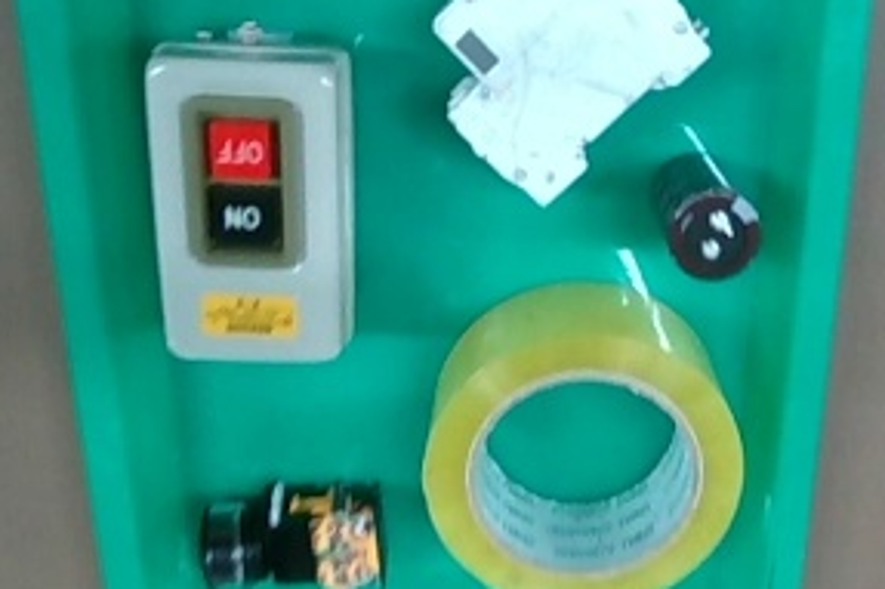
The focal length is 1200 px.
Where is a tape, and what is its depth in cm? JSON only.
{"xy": [550, 553], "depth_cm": 44.1}
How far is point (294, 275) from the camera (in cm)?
37.6
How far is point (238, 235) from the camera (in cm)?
36.8
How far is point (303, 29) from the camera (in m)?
0.393
